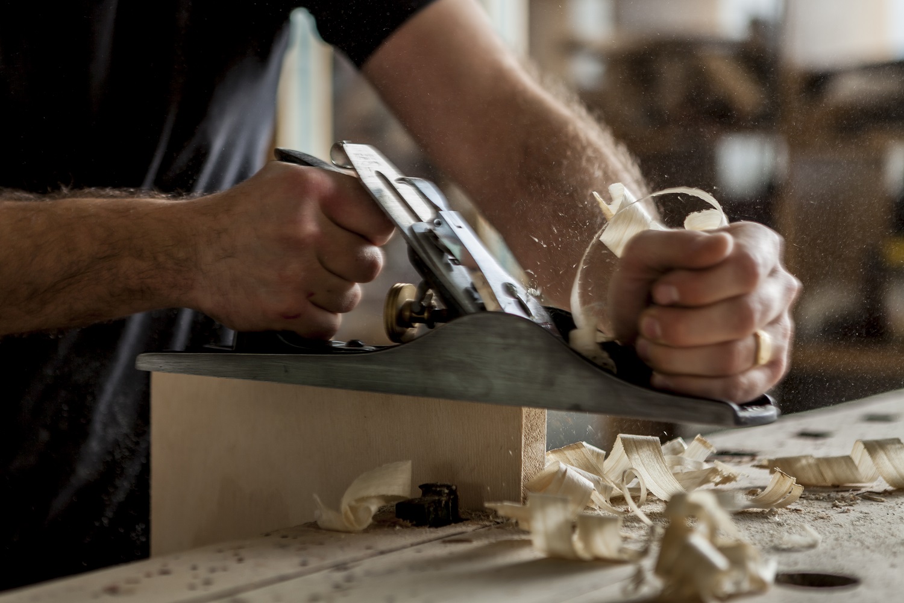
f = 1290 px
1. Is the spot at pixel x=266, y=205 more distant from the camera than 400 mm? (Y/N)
Y
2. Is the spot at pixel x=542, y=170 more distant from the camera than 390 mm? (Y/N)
Y
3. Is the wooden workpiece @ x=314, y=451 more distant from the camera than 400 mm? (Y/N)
Y
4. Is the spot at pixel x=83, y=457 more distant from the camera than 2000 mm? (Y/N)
N
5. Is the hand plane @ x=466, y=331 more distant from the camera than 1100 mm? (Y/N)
N
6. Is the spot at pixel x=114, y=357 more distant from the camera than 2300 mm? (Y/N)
N
